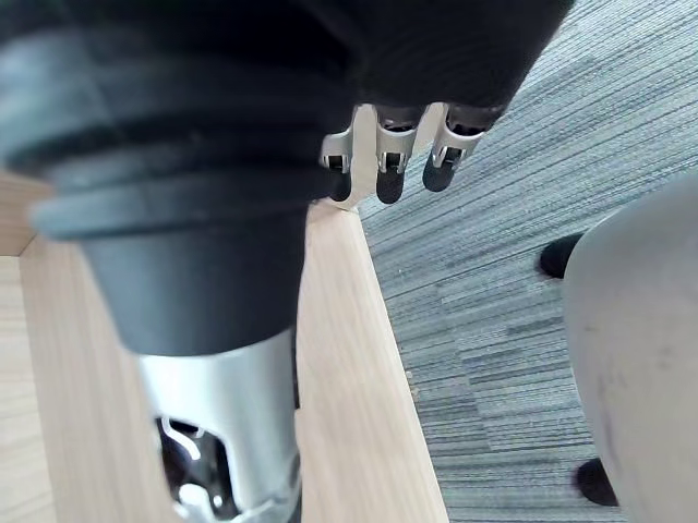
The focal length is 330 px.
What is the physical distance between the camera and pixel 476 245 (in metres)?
0.595

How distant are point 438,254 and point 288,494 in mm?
606

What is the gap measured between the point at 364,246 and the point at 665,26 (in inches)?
22.62

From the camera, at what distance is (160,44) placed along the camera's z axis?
4.1cm

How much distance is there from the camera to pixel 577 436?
0.508 meters

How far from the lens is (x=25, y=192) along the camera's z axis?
0.377 m

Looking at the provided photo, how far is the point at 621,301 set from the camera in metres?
0.158

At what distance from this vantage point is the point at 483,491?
0.578 m

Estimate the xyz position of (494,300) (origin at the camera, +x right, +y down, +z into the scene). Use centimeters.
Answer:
(27.4, 4.5, 57.7)

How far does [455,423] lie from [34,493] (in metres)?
0.646

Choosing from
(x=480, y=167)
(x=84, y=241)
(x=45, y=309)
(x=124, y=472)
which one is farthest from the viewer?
(x=480, y=167)

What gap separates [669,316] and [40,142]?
0.206 meters

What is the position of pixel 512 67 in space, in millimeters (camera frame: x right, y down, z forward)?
(37, -45, 70)

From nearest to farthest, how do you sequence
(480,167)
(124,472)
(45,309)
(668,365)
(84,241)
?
(84,241), (668,365), (124,472), (45,309), (480,167)

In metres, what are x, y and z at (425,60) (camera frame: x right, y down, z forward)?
(0.016, -0.041, 0.062)

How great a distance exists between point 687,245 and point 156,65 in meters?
0.196

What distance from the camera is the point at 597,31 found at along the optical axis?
1.634 feet

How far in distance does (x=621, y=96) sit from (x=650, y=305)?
0.525 metres

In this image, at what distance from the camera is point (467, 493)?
59.2 centimetres

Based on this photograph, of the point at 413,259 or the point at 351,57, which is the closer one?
the point at 351,57

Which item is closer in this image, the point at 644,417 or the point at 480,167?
the point at 644,417

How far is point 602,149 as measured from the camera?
49.6cm

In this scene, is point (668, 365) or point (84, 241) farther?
point (668, 365)
